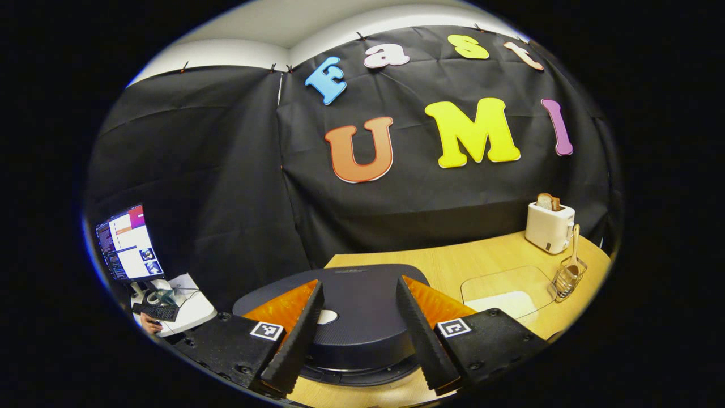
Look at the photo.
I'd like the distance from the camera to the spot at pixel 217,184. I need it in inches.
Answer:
23.6 in
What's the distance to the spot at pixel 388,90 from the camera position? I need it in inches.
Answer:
23.2 in
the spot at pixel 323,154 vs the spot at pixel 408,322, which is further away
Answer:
the spot at pixel 323,154
